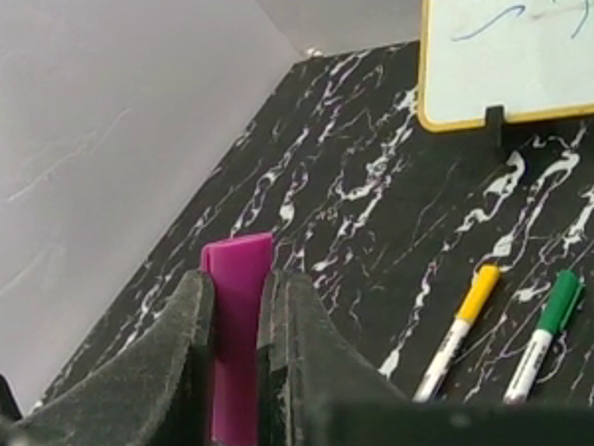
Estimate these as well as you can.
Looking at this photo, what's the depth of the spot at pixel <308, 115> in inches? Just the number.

32.1

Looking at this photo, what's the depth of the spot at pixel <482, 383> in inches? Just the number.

17.5

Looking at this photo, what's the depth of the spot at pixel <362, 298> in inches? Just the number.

22.1

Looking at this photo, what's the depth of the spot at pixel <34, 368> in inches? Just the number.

30.7

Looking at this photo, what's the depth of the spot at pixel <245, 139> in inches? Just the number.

34.4

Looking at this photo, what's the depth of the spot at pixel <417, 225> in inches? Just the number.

22.8

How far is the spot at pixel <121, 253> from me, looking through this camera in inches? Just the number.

32.7

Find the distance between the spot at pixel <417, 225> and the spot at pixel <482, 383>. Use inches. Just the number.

6.4

